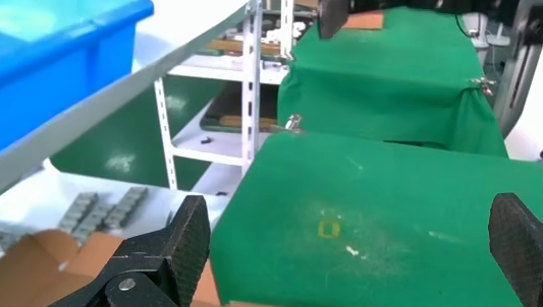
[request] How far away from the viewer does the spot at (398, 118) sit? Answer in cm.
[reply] That's 129.1 cm.
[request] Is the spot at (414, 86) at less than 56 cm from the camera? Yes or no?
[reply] No.
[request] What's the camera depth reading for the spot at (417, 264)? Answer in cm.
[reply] The camera is 56.9 cm from the spot at (417, 264).
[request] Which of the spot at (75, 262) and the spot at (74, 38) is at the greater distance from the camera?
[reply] The spot at (75, 262).
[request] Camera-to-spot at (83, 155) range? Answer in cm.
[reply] The camera is 229.4 cm from the spot at (83, 155).
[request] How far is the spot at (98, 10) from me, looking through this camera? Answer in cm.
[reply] Approximately 40.5 cm.
